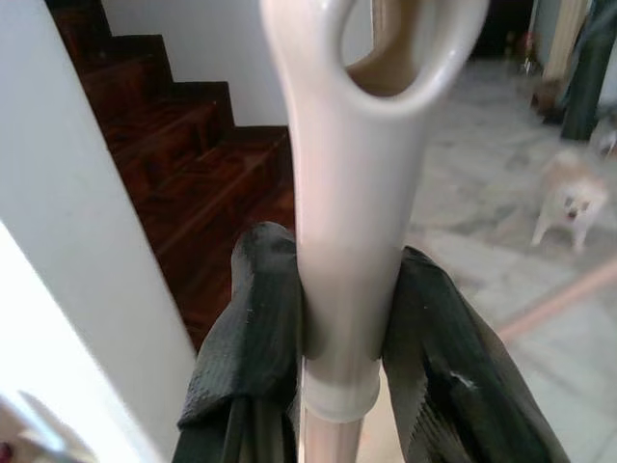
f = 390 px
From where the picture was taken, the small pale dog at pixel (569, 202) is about 44.9 inches away.
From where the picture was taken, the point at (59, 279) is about 16.9 inches away.
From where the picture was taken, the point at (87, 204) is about 17.7 inches away.
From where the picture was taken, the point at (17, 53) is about 14.4 inches away.
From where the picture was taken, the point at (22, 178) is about 15.0 inches away.
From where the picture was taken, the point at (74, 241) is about 17.3 inches away.
